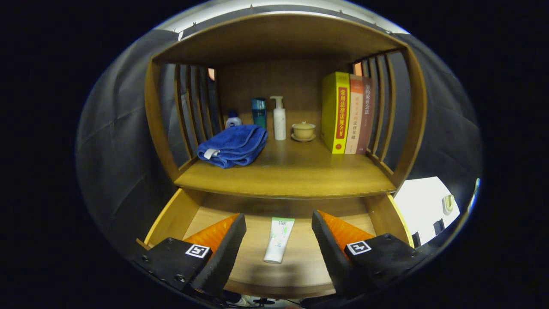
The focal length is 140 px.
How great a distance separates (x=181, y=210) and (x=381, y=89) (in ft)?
2.148

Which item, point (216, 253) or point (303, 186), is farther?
point (303, 186)

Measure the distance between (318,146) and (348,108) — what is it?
18.9 cm

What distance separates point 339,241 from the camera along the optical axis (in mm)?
80

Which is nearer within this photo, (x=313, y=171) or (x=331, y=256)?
(x=331, y=256)

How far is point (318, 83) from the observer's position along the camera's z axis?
46.2cm

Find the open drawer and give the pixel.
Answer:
(171, 216)

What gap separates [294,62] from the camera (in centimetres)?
42.9

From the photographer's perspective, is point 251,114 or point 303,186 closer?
point 303,186

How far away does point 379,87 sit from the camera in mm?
257

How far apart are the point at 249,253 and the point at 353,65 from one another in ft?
2.366

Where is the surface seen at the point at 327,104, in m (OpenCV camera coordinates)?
(0.166, -0.215, 0.420)

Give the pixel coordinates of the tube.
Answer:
[279,239]

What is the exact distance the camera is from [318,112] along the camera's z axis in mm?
527

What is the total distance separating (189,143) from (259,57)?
43.6 cm

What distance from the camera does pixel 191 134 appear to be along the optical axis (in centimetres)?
39.2

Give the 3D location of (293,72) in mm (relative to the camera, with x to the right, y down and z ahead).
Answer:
(60, -402, 458)

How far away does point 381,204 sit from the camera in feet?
0.828

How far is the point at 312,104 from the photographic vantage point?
1.686 feet
